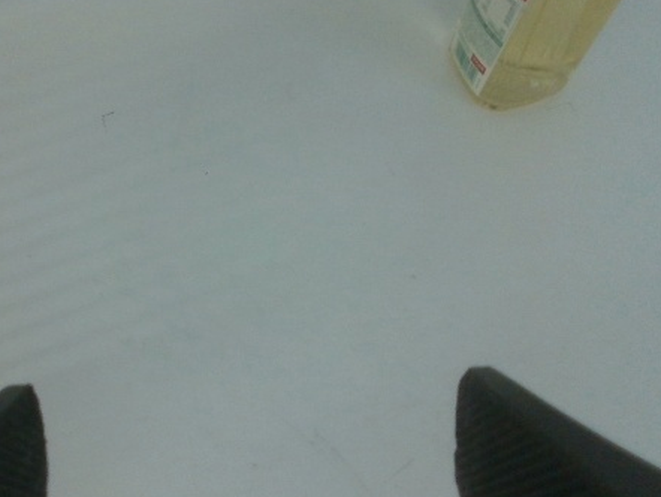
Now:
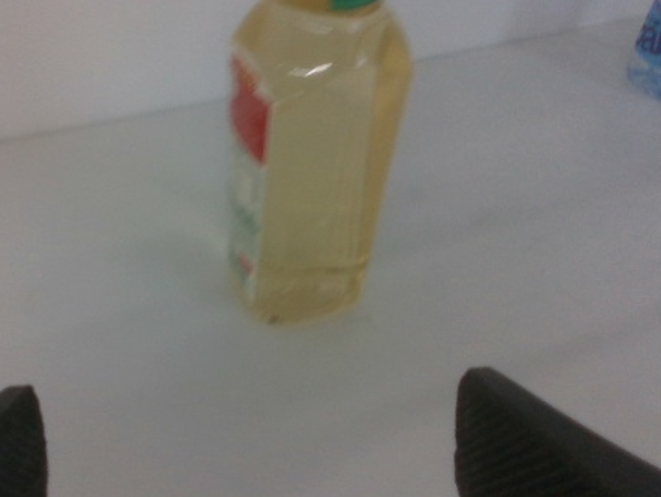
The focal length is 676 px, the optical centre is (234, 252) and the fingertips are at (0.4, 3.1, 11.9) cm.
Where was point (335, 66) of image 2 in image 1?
out of view
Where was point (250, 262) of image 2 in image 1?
[485, 64]
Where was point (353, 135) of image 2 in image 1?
out of view
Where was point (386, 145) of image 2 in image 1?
out of view
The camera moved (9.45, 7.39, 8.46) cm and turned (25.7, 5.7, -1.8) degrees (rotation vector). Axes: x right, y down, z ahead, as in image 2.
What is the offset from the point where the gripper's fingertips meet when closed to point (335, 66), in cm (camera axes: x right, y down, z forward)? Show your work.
In image 1: out of view, so can't triangulate
Estimated depth ≈ 24.8 cm
Right of the camera = (x − centre x) × depth / focal length = (335 − 234) × 24.8 / 676 = 3.7 cm
Down from the camera = (y − centre y) × depth / focal length = (66 − 252) × 24.8 / 676 = -6.8 cm
Offset = (right, down, depth) − fingertips = (3.7, -6.8, 24.8) − (0.4, 3.1, 11.9) = (3.3, -9.9, 12.9) cm
If I closed now, would that point be between the fingertips? no
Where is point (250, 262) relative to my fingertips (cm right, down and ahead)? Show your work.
In image 1: (485, 64)
Lens distortion: small
Corrected for the turn = (485, 64) rotated by (-25.7, -5.7, 1.8) degrees = (407, 381)
Parallax in x = 407 − 250 = 157 px
Pixels from centre = 407 − 234 = 173 px
Depth = (focal length × move right − pixels from centre × move ahead) / parallax = (676 × 9.45 − 173 × 8.46) / 157 = (6388.2 − 1463.58) / 157 = 4924.62 / 157 = 31.4 cm
Right of the camera = (x − centre x) × depth / focal length = (250 − 234) × 31.4 / 676 = 0.7 cm
Down from the camera = (y − centre y) × depth / focal length = (262 − 252) × 31.4 / 676 = 0.5 cm
Offset = (right, down, depth) − fingertips = (0.7, 0.5, 31.4) − (0.4, 3.1, 11.9) = (0.3, -2.6, 19.5) cm
If I closed now, would that point be between the fingertips? no
